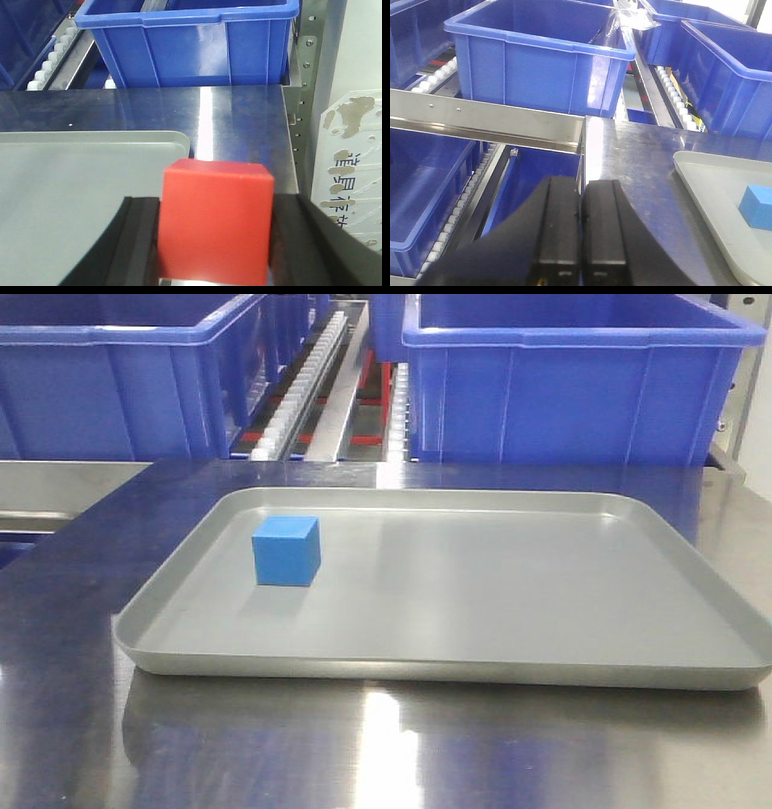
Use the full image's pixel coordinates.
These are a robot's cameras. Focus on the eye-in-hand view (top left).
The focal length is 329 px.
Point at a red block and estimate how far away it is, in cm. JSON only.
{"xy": [216, 221], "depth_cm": 9.9}
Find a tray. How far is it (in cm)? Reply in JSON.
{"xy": [67, 200], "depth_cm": 40.7}
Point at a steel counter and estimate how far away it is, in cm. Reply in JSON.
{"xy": [225, 119], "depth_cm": 51.6}
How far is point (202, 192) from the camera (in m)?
0.098
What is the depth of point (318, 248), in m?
0.089
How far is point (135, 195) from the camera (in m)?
0.405
